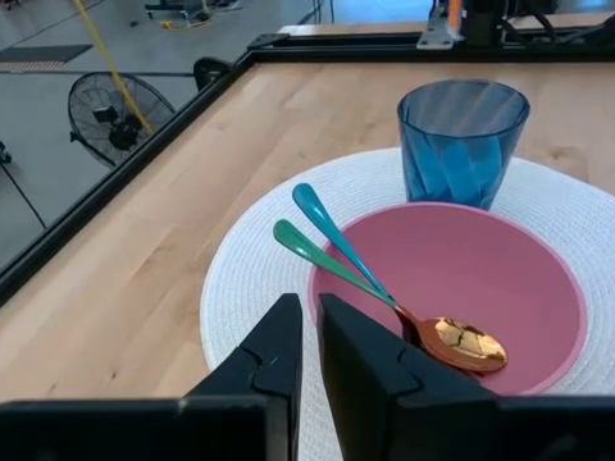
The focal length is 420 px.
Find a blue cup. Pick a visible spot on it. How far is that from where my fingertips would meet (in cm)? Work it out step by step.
Where the fingertips would meet: at (304, 307), depth ~ 11.0 cm
Blue cup: at (463, 115), depth ~ 33.1 cm
Ahead = object depth - fingertip depth = 33.1 - 11.0 = 22.1 cm
Right of the fingertips ~ 14.8 cm
Down from the fingertips ~ -11.5 cm
Straight-line distance = sqrt(ahead**2 + right**2 + down**2) = sqrt(22.1**2 + 14.8**2 + (-11.5)**2) = 29.0 cm
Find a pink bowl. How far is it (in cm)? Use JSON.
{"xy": [463, 266], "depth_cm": 28.8}
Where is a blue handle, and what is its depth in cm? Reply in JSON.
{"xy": [304, 194], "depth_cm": 28.4}
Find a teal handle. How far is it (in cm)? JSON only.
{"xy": [292, 238], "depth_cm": 26.7}
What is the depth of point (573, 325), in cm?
21.1
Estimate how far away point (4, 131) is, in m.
3.146
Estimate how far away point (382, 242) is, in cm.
29.8
